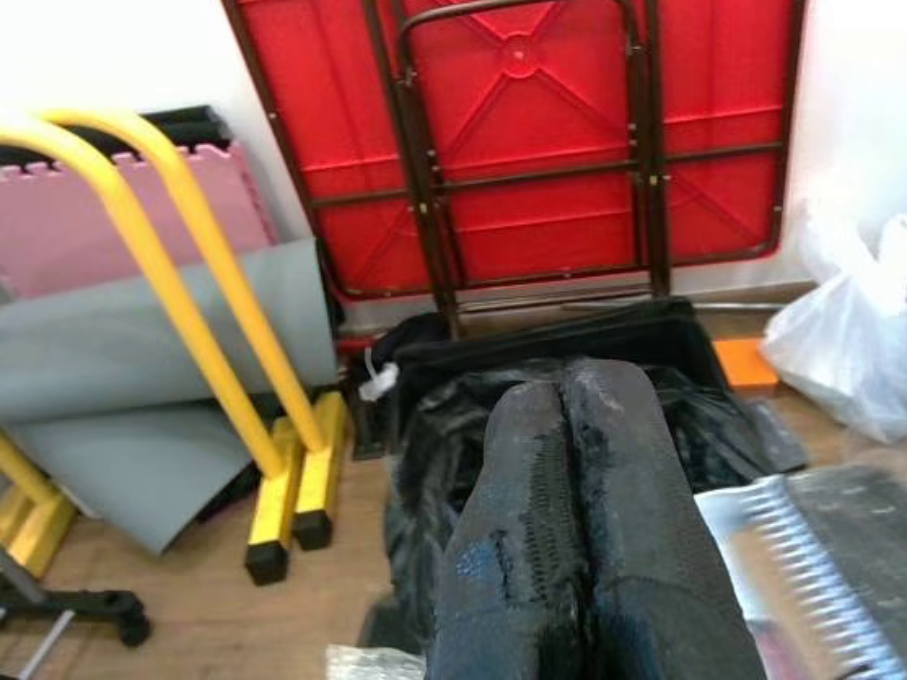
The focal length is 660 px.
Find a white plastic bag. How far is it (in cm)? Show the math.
Location: (841, 345)
Endpoints: (837, 418), (858, 237)
Size in the image = sqrt((858 - 837)**2 + (418 - 237)**2) = 182 px
Real size ~ 31.8 cm
Distance from the camera = focal length * real size / size in the image = 660 * 31.8 / 182 = 115.3 cm
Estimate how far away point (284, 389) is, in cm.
112.8
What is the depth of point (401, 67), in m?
1.016
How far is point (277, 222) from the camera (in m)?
1.299
